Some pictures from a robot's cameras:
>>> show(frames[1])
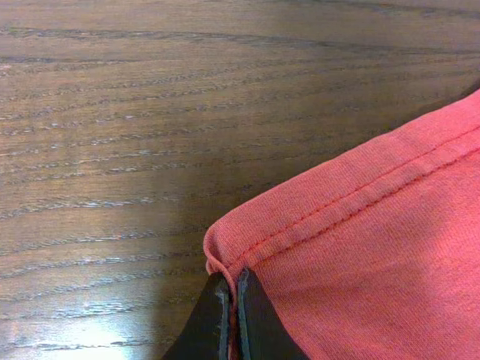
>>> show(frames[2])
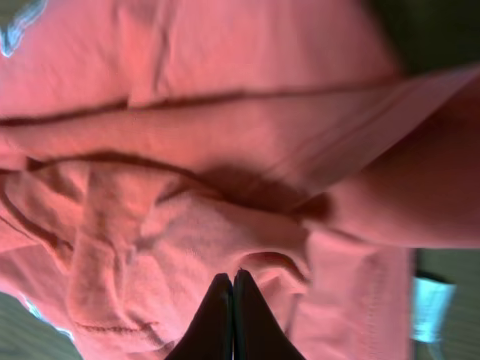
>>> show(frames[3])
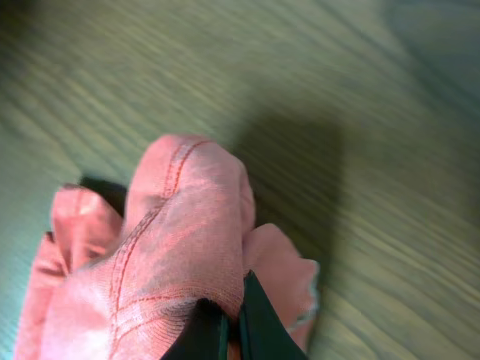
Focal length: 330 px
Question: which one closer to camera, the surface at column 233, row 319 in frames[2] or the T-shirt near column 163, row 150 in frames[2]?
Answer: surface at column 233, row 319 in frames[2]

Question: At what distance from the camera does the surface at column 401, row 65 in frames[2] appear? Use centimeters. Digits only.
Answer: 13.7

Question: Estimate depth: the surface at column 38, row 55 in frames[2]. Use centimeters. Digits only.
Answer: 17.7

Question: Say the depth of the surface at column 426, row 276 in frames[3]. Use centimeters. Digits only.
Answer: 24.0

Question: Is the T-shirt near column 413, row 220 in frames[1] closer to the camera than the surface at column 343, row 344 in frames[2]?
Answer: yep

